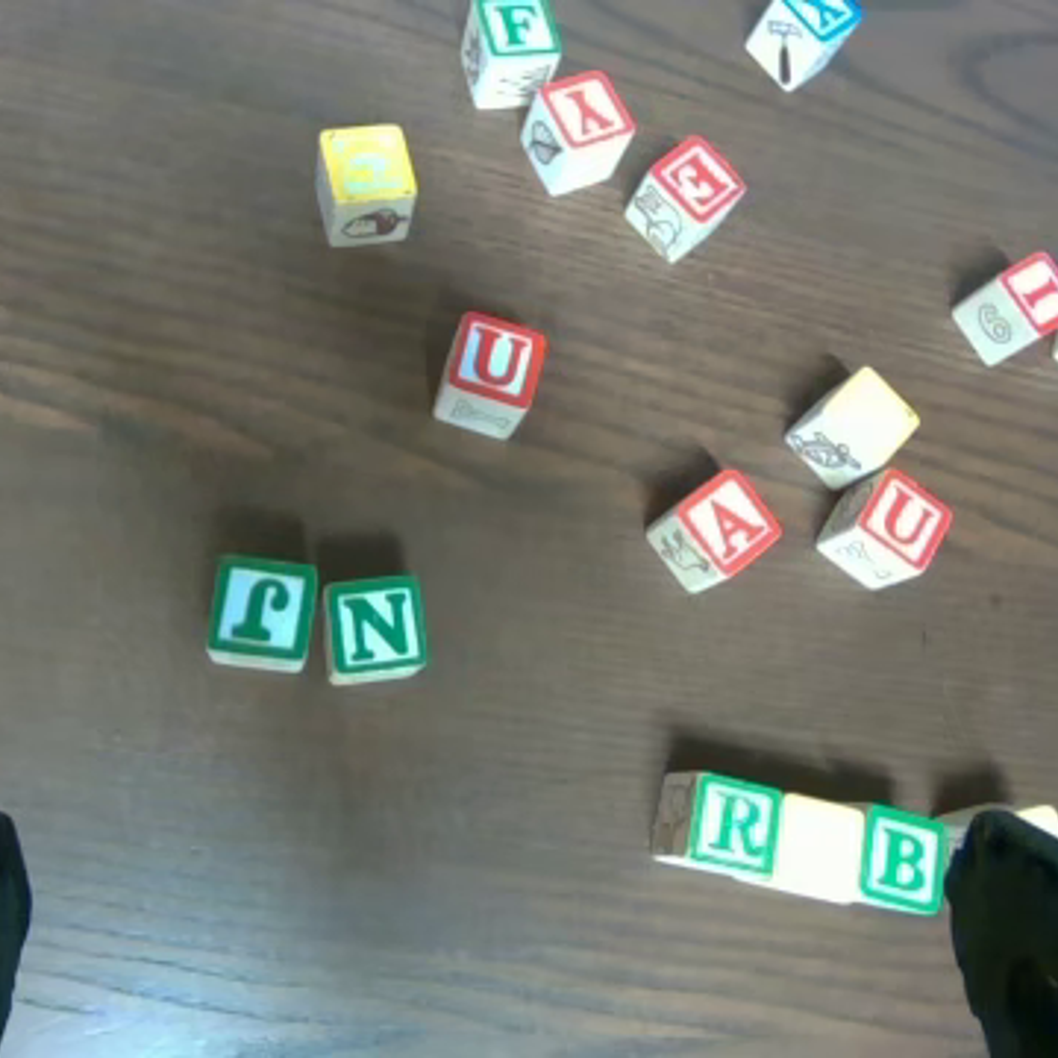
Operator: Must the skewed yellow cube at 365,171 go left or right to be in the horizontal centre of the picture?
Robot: right
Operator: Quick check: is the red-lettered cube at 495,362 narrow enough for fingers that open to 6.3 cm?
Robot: Yes
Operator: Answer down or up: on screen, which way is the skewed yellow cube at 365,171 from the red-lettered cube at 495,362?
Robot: up
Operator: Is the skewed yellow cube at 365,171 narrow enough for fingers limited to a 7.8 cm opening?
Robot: Yes
